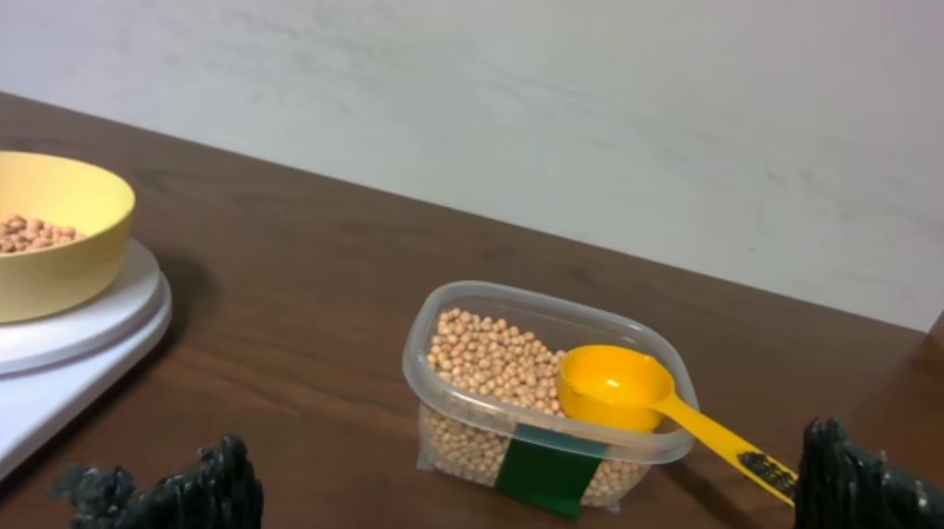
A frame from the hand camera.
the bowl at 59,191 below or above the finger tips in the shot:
Above
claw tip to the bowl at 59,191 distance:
36.3 centimeters
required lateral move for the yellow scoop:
Right
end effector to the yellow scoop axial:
19.7 centimeters
